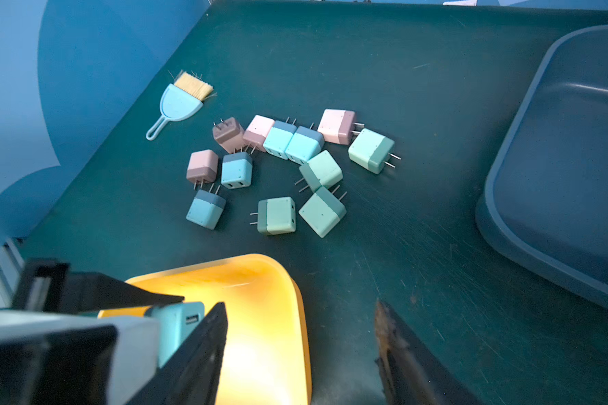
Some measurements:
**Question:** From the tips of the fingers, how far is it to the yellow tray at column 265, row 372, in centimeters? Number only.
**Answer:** 21.2

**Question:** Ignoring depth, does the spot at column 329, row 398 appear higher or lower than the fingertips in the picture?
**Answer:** lower

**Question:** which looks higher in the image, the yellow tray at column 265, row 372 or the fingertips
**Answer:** the fingertips

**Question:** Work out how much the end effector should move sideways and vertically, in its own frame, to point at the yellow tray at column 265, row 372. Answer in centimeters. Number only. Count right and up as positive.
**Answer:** -3.5, -19.3

